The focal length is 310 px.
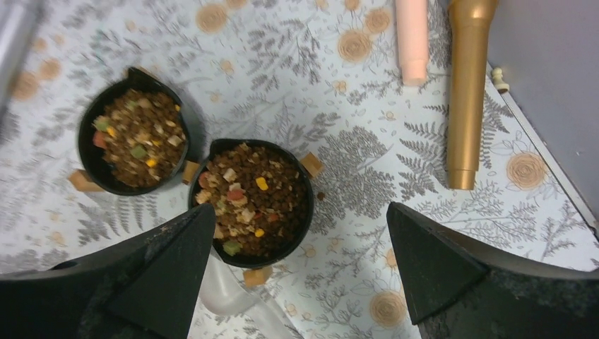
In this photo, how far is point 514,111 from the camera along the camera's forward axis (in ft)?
1.140

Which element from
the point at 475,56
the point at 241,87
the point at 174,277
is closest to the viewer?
the point at 174,277

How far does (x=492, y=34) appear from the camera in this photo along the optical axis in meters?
0.352

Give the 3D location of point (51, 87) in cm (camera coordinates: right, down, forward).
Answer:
(-32.6, -11.1, 39.2)

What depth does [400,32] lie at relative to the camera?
0.341m

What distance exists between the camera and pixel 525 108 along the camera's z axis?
1.131ft

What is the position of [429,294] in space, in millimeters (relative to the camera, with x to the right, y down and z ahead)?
(43, 41, 103)

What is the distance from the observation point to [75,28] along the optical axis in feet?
1.299

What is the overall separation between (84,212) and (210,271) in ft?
0.647

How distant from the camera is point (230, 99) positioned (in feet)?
1.214

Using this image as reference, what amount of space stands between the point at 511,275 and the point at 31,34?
0.555 m

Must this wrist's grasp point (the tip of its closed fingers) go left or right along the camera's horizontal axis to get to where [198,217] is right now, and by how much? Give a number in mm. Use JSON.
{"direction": "left", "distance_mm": 43}

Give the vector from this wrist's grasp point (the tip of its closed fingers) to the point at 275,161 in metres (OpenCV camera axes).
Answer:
(-0.026, -0.030, 0.164)

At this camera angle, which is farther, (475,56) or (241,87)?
(241,87)

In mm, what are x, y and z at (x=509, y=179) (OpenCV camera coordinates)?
(229, 8, 335)

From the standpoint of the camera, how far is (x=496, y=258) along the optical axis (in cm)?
8.1

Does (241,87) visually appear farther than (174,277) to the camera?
Yes

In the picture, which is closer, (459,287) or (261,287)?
(459,287)

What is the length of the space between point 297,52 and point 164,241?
0.319m

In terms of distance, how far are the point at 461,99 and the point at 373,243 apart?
7.15 inches

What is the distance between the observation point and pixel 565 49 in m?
0.292

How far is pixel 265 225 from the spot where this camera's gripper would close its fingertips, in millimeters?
166

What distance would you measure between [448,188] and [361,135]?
0.114 meters

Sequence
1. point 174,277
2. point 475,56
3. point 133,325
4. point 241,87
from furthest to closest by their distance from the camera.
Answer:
point 241,87 > point 475,56 > point 174,277 > point 133,325

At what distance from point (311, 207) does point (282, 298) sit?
0.123 m

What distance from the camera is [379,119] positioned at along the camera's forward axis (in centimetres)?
35.3

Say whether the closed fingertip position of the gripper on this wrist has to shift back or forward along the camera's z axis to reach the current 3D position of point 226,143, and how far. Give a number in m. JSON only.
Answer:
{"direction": "forward", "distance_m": 0.146}
